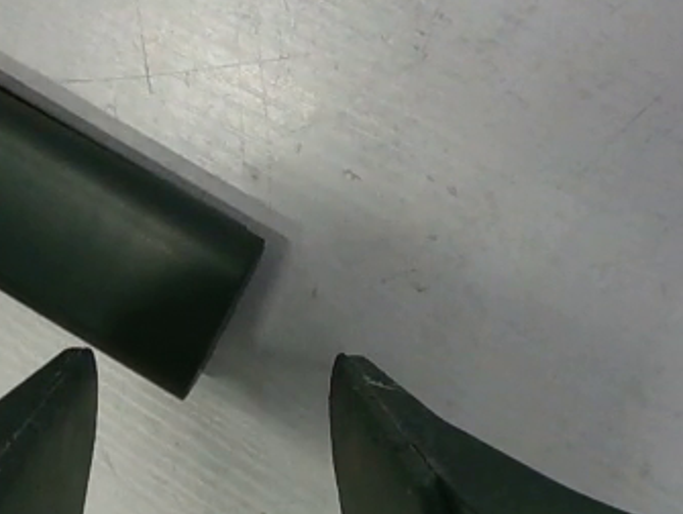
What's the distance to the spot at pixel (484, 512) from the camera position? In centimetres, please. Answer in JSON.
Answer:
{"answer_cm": 7.6}
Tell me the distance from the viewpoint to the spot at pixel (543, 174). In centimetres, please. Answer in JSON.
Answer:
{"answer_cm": 13.4}
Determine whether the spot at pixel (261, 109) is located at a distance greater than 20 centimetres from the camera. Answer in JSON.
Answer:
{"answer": false}
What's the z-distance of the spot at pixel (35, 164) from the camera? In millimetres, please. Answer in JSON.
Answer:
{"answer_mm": 142}
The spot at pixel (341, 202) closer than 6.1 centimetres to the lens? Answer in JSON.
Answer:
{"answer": false}
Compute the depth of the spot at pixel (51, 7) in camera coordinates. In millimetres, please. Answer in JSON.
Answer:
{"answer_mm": 143}
